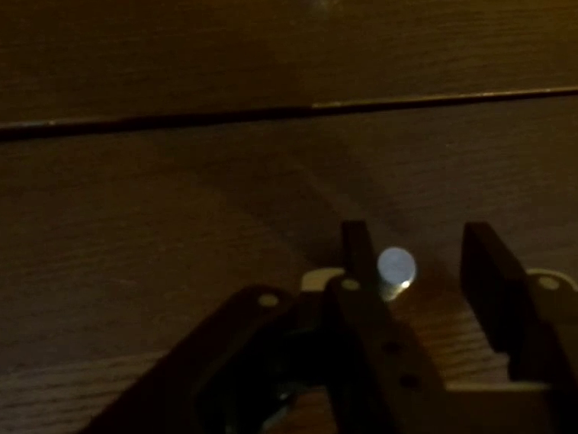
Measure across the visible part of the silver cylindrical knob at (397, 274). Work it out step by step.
Actual size: about 1.3 cm
Endpoints: (395, 247), (399, 293)
Size in pixels = sqrt((399 - 395)^2 + (293 - 247)^2) = 46 px
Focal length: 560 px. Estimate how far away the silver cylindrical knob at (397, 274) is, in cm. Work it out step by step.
Depth = focal length * actual size / size in pixels = 560 * 1.3 / 46 = 15.8 cm
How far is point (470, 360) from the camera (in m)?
0.162
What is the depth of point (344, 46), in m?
0.203
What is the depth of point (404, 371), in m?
0.091
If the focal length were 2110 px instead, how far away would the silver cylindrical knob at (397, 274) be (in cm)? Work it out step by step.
Depth = focal length * actual size / size in pixels = 2110 * 1.3 / 46 = 59.6 cm
